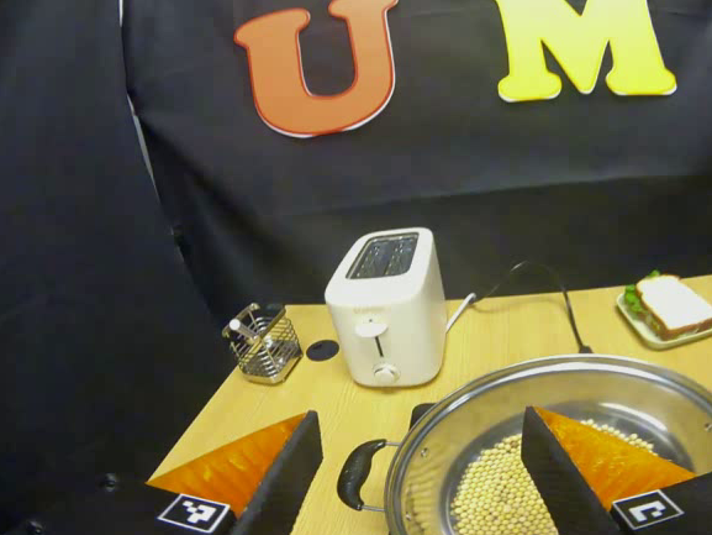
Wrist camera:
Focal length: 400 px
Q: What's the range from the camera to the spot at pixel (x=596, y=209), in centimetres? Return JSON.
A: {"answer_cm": 57.5}
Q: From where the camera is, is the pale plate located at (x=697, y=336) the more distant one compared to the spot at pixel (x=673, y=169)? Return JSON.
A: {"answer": false}
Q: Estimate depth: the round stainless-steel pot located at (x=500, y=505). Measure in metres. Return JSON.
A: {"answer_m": 0.241}
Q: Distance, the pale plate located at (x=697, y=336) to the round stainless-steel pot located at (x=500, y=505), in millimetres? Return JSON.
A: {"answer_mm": 384}
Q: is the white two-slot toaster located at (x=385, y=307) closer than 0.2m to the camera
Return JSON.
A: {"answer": false}
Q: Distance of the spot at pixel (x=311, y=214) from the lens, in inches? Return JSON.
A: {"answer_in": 27.7}
